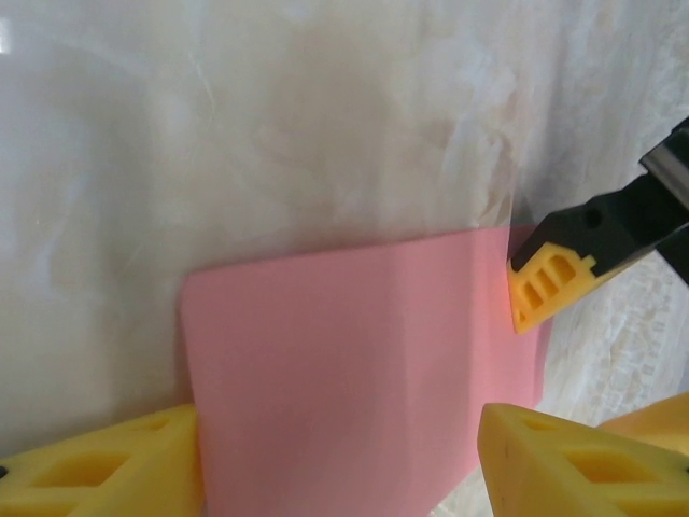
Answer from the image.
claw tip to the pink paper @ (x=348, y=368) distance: 32 mm
